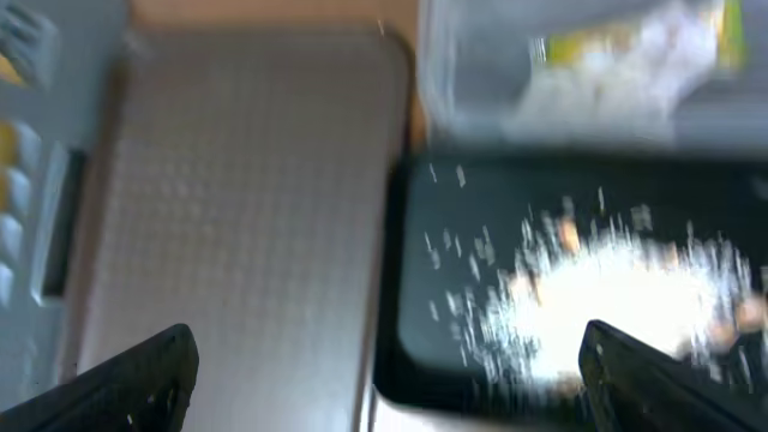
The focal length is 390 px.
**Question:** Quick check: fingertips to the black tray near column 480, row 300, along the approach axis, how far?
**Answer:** 0.170 m

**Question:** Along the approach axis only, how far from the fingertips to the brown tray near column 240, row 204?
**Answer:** 0.246 m

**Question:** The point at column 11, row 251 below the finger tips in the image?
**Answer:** No

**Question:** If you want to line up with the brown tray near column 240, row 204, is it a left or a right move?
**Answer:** Left

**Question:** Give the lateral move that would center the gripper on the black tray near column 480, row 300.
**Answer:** Right: 0.075 m

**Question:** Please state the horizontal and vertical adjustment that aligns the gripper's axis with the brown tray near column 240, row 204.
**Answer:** Left: 0.126 m, down: 0.065 m

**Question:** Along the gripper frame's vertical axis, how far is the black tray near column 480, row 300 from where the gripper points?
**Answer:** Down: 0.111 m

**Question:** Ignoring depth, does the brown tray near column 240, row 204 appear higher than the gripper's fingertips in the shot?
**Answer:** Yes

